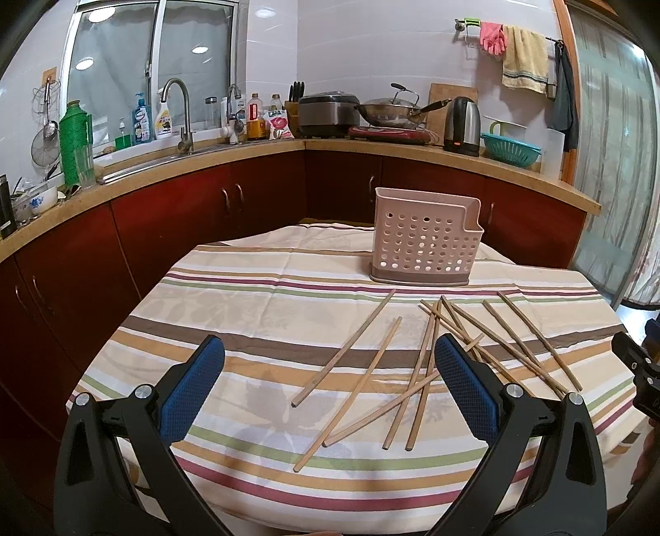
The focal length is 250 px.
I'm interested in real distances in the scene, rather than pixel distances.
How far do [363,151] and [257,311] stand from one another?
72.1 cm

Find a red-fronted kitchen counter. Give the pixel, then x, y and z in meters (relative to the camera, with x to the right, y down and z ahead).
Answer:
(248, 152), at (-0.281, -0.387, 0.773)

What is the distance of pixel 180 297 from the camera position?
0.378m

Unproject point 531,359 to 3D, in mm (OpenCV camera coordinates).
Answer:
(281, 131, 255)

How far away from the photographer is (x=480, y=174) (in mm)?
643

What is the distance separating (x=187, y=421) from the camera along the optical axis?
7.0cm

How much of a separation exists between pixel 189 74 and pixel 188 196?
1.072 m

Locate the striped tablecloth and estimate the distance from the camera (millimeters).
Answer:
(256, 313), 354 millimeters

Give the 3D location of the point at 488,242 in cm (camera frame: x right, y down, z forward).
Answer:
(51.6, -8.0, 71.9)

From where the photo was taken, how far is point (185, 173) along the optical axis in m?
0.618

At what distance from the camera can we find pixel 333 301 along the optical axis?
0.381 meters

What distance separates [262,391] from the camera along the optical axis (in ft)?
0.804

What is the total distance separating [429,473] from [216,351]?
0.707ft

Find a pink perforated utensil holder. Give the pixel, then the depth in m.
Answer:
(425,237), 0.372 m

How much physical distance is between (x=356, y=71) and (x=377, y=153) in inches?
34.25

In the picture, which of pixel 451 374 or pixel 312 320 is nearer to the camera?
pixel 451 374

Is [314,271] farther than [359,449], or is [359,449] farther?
[314,271]

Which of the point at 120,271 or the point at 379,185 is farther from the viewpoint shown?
the point at 379,185

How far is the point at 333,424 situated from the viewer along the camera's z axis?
0.215m

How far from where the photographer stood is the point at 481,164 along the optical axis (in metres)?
0.623
